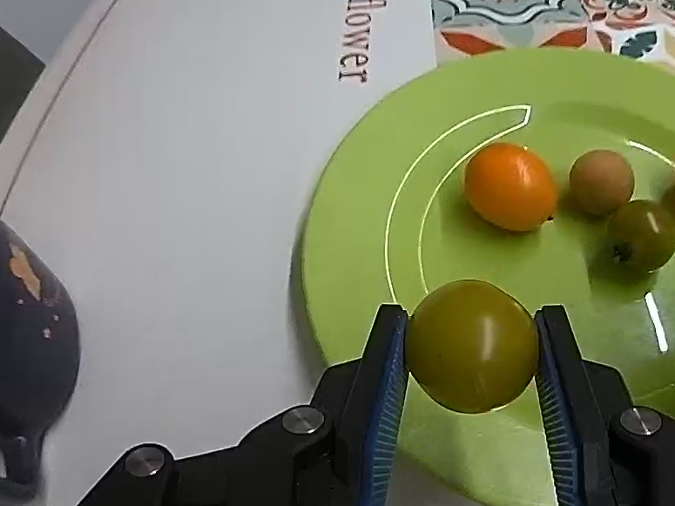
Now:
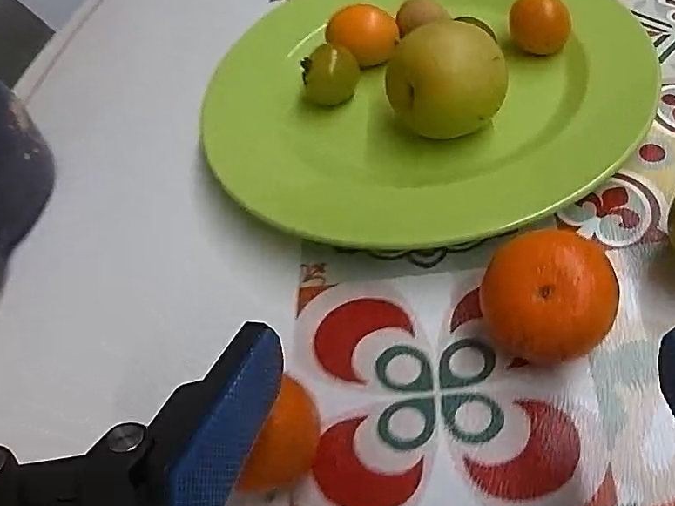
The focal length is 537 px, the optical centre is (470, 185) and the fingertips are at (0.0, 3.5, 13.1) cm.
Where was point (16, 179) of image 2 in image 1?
[40, 365]
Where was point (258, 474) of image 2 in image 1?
out of view
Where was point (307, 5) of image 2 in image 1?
[409, 107]
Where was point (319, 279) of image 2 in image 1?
out of view
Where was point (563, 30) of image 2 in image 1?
out of view
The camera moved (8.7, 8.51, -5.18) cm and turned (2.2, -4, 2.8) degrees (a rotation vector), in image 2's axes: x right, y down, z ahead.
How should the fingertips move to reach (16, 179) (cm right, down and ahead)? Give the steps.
Same point in image 1: (40, 365)
Lens distortion: too large to triangulate
Depth by eye: about 20.6 cm
Right of the camera: about -23.7 cm
Down from the camera: about -0.3 cm
From the fingertips = (right, down, depth) - fingertips = (-23.7, -0.3, 20.6) - (0.0, 3.5, 13.1) = (-23.7, -3.8, 7.5) cm
If I closed now, would that point be between the fingertips? no
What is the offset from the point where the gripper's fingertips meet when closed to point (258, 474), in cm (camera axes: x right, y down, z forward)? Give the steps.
Same point in image 1: out of view, so can't triangulate
Depth by eye: about 12.3 cm
Right of the camera: about -5.8 cm
Down from the camera: about 7.9 cm
From the fingertips = (right, down, depth) - fingertips = (-5.8, 7.9, 12.3) - (0.0, 3.5, 13.1) = (-5.8, 4.4, -0.8) cm
If I closed now, would that point be between the fingertips? no
